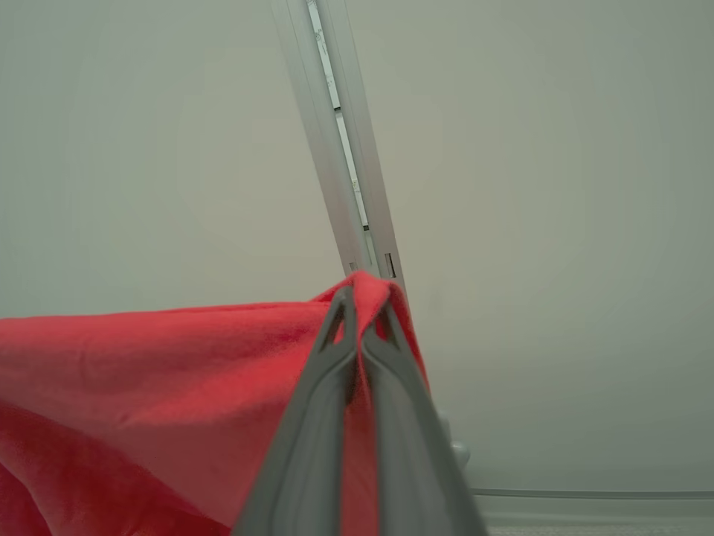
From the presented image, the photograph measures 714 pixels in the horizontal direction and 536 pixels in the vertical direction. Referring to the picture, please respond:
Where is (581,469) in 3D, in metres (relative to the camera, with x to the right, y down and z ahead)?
(0.314, 0.281, 0.510)

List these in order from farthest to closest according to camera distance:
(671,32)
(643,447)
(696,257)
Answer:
(643,447), (696,257), (671,32)

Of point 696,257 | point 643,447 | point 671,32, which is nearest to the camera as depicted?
point 671,32

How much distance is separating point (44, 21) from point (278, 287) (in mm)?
476

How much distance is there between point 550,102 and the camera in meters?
0.381

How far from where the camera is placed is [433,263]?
1.520 ft

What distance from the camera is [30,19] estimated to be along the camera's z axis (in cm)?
46.0

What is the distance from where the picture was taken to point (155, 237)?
52.4 cm

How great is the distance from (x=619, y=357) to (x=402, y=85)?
1.352ft

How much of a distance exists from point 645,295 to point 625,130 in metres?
0.185

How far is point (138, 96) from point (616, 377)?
704mm

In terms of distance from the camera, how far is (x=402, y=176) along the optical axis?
17.21 inches

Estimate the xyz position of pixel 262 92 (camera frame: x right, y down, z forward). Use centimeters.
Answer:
(-11.3, -20.8, 43.2)

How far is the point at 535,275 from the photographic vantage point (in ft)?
1.440

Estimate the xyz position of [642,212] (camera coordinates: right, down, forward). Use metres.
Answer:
(0.304, -0.059, 0.392)

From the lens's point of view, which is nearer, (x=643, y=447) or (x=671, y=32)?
(x=671, y=32)

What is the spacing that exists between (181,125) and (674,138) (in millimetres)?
555

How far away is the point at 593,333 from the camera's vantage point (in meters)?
0.445

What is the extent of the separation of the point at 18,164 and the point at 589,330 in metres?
0.839

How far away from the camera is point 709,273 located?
39.6 cm

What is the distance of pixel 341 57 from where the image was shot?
411mm
